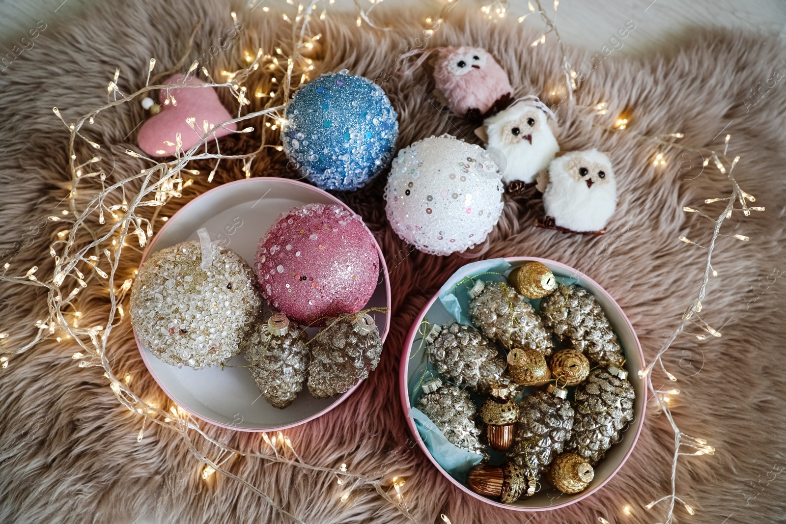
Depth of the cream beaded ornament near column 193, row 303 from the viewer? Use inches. around 13.9 inches
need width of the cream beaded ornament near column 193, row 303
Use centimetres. around 8.3 centimetres
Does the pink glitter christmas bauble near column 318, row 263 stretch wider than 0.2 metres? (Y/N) N
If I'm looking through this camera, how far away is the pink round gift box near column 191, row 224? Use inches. around 16.7 inches
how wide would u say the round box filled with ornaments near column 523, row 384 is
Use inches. around 7.2 inches
